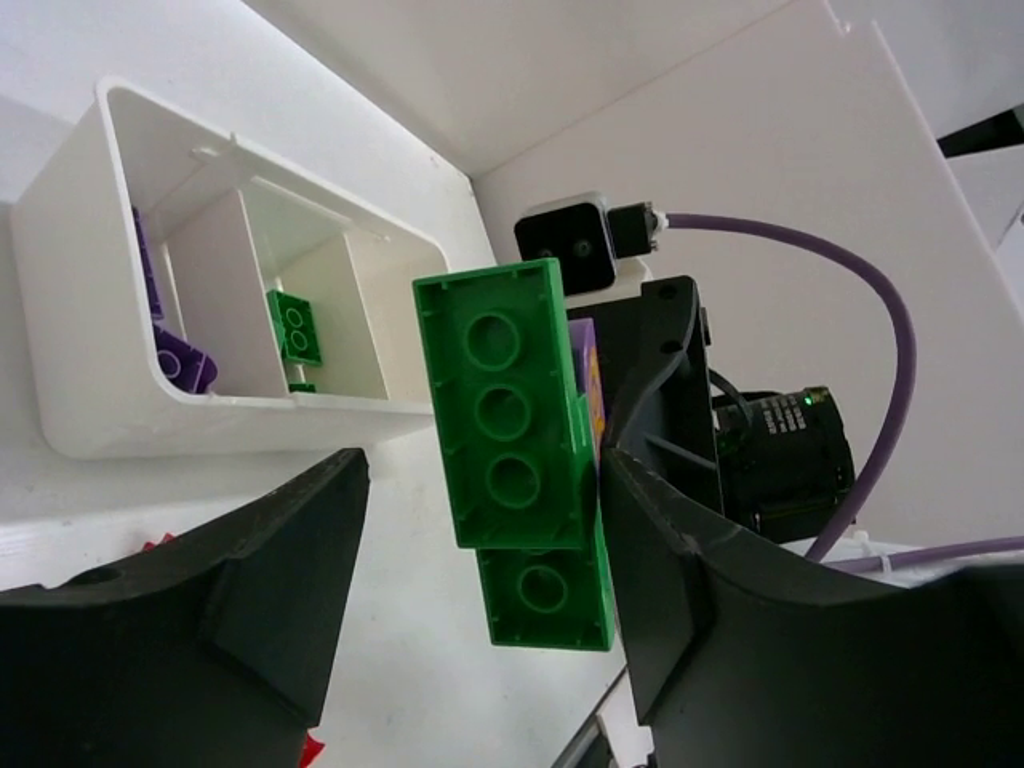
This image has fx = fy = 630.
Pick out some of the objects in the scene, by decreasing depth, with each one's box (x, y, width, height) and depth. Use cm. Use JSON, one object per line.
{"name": "white divided box", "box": [11, 80, 435, 378], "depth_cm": 33.0}
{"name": "purple toy brick", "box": [154, 325, 64, 69], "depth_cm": 29.5}
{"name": "small black camera", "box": [514, 194, 102, 102], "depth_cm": 28.1}
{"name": "purple toy brick", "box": [568, 318, 37, 133], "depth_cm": 15.9}

